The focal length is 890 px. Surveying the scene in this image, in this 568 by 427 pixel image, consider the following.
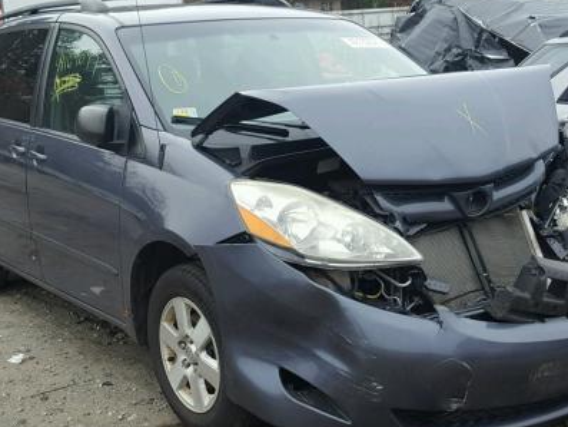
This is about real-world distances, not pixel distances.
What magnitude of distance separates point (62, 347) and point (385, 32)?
559 inches

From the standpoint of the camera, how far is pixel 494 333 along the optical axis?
2942mm

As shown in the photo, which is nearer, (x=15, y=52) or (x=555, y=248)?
(x=555, y=248)

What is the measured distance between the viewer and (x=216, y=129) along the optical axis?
3.43m

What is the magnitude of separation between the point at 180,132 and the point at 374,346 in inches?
51.2

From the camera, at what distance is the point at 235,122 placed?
3.42 meters

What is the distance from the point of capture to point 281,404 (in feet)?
9.99

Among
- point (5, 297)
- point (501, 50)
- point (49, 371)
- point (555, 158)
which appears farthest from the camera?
point (501, 50)

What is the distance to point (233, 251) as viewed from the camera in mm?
3107

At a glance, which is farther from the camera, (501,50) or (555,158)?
(501,50)

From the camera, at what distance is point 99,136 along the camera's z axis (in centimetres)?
377

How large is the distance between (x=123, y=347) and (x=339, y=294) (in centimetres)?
217

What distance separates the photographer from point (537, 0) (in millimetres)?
11711

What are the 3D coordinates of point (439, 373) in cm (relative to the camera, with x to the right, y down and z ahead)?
(50, 51, 286)

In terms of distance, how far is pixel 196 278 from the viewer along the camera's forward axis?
132 inches

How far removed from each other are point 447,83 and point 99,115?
57.5 inches

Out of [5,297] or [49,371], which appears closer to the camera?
[49,371]

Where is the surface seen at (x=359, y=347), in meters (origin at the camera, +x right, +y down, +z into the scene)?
(0.24, 0.43, 2.86)

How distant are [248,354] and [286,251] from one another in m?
0.42

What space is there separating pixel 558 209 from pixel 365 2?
162 feet

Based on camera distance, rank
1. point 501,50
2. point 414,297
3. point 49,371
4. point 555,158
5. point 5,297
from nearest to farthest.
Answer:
point 414,297 → point 555,158 → point 49,371 → point 5,297 → point 501,50

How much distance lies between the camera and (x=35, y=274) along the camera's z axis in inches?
189

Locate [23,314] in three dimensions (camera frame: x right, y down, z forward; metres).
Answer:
(-1.61, 0.62, 5.48)
